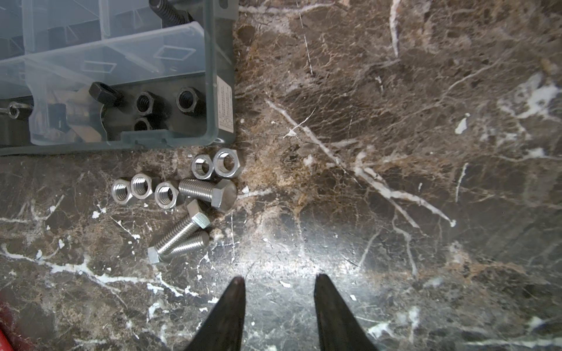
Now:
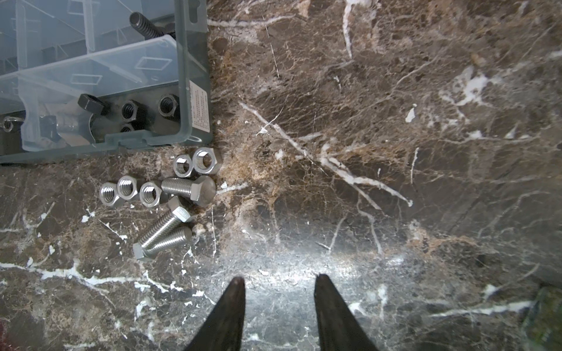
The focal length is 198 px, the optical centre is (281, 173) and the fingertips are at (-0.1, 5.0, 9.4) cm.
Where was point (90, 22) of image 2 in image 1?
[105, 3]
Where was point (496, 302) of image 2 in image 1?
[541, 335]
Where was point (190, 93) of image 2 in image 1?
[217, 90]
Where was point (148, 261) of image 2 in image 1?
[162, 264]
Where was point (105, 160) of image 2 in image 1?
[117, 154]
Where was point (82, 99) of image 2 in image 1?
[94, 88]
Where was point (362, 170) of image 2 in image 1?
[401, 183]
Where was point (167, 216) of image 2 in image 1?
[185, 220]
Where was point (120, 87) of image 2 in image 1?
[135, 76]
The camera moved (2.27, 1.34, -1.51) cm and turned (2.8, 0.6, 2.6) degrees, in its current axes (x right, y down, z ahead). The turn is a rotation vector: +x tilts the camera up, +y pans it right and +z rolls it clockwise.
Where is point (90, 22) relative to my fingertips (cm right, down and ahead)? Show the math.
Match in image 1: (105, 3)
Lens distortion: small
Corrected for the turn = (105, 3) rotated by (-2.8, -0.6, -2.6) degrees = (101, 25)
Shift in x = 101 - 90 = 11 px
Pixels from centre = 101 - 281 = -180 px
Depth = (focal length * move right - pixels from centre * move ahead) / shift = (198 * 2.27 - (-180) * (-1.51)) / 11 = (449.46 - 271.8) / 11 = 177.66 / 11 = 16.2 cm
Right of the camera: about -15.7 cm
Down from the camera: about -11.7 cm
Offset = (right, down, depth) - fingertips = (-15.7, -11.7, 16.2) - (-0.1, 5.0, 9.4) = (-15.6, -16.7, 6.8) cm
Between the fingers? no
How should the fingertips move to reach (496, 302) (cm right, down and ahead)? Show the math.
Match in image 1: (541, 335)
Lens distortion: small
Corrected for the turn = (541, 335) rotated by (-2.8, -0.6, -2.6) degrees = (553, 337)
Shift in x = 553 - 496 = 57 px
Pixels from centre = 553 - 281 = 272 px
Depth = (focal length * move right - pixels from centre * move ahead) / shift = (198 * 2.27 - 272 * (-1.51)) / 57 = (449.46 - (-410.72)) / 57 = 860.18 / 57 = 15.1 cm
Right of the camera: about 16.5 cm
Down from the camera: about 9.3 cm
Offset = (right, down, depth) - fingertips = (16.5, 9.3, 15.1) - (-0.1, 5.0, 9.4) = (16.6, 4.3, 5.7) cm
Between the fingers? no
